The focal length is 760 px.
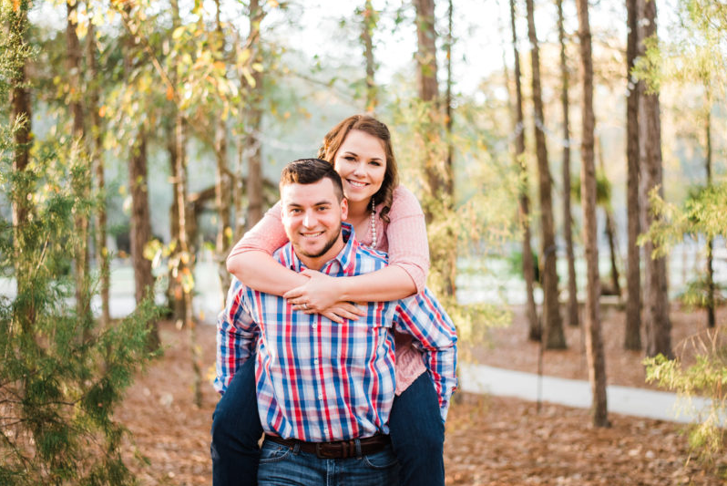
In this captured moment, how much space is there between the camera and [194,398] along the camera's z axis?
11029 mm

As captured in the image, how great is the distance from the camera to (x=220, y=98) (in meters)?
6.46

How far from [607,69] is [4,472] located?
629 inches

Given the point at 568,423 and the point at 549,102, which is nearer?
the point at 568,423

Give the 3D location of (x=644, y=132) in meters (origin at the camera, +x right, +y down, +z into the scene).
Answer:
(4.31, -1.69, 11.42)

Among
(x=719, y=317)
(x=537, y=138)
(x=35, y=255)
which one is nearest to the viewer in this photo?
(x=35, y=255)

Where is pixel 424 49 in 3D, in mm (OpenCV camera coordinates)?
(583, -1830, 7115)

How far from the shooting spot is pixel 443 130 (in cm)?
742

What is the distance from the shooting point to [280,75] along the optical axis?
780cm

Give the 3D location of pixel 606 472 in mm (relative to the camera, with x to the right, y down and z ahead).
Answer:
(2389, 2258, 7392)

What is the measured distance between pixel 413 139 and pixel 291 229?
4904 millimetres

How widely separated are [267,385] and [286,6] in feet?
16.0

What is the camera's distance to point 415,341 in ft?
8.90

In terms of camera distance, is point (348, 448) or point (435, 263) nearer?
point (348, 448)

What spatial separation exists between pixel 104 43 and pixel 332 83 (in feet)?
24.4

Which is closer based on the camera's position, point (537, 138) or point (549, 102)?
point (537, 138)

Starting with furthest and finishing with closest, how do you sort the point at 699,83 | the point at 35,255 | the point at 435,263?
the point at 435,263
the point at 699,83
the point at 35,255

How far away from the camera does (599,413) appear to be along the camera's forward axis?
9220 mm

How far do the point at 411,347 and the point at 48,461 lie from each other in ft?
6.51

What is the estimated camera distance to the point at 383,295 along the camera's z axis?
8.25ft

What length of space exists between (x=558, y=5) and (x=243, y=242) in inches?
543

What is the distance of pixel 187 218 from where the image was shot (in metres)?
15.4

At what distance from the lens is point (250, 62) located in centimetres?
788
